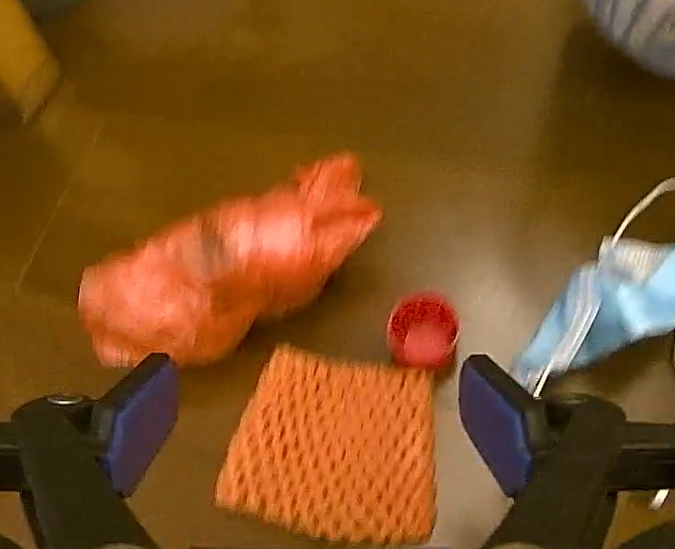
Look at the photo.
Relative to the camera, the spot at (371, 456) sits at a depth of 0.302 meters.
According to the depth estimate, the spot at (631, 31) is 0.313 meters from the camera.
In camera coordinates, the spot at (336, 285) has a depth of 0.363 meters.
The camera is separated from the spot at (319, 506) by 0.294 meters.
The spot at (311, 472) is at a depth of 0.302 meters.
